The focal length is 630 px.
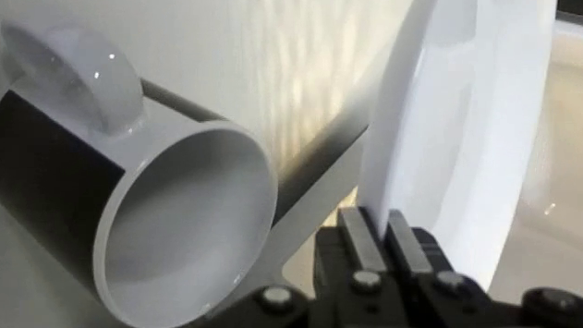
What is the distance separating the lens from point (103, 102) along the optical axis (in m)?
0.211

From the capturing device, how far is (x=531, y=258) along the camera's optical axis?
665mm

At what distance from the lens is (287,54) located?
0.396m

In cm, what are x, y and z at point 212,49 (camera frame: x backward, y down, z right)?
(-34.9, -6.3, -4.4)

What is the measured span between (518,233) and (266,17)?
1.400ft

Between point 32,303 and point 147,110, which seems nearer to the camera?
point 147,110

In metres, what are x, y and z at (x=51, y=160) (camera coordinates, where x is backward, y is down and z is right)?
(-0.234, -0.001, -0.091)

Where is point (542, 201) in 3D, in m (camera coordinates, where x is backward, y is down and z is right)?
(-0.650, 0.038, 0.249)

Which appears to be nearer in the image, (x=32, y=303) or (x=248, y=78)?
(x=32, y=303)

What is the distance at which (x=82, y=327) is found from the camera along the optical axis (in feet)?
1.166

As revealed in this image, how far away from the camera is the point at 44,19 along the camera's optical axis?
0.719ft

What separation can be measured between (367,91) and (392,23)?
5.2 cm

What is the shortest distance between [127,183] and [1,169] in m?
0.082

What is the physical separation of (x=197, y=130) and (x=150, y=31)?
11.3 centimetres

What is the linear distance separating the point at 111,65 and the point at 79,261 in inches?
2.84

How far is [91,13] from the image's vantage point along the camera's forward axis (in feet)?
0.941

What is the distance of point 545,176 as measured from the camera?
628 mm

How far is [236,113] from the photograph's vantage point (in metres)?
0.381

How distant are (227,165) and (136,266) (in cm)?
6.0

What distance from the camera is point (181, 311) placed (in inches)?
10.27

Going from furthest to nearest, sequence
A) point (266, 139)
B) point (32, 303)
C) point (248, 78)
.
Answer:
point (266, 139)
point (248, 78)
point (32, 303)

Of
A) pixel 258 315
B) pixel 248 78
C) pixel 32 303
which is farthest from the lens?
pixel 248 78

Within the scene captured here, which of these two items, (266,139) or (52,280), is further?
(266,139)
